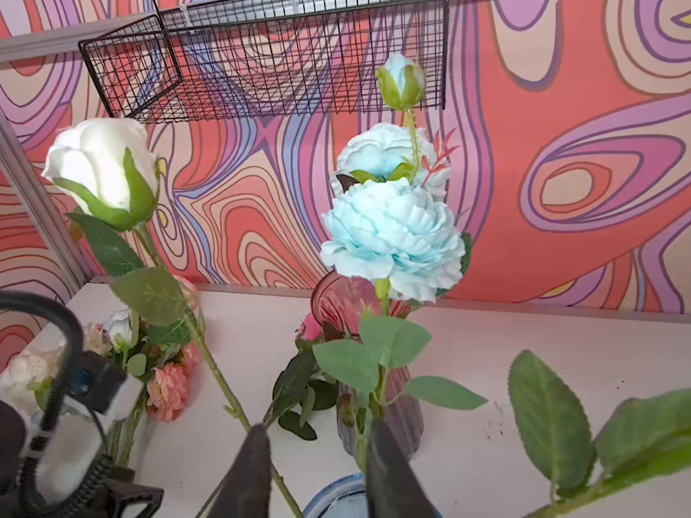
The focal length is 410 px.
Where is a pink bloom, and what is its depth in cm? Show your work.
Pixel: (170, 382)
Edges: (164, 366), (173, 419)
Size in pixels = √((173 − 164)² + (419 − 366)²) = 54 px
Actual size ≈ 7.1 cm
Distance = focal length × actual size ÷ size in pixels = 410 × 7.1 ÷ 54 = 53.9 cm
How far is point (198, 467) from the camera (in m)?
0.521
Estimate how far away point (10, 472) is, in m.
0.211
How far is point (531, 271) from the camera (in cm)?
62.6
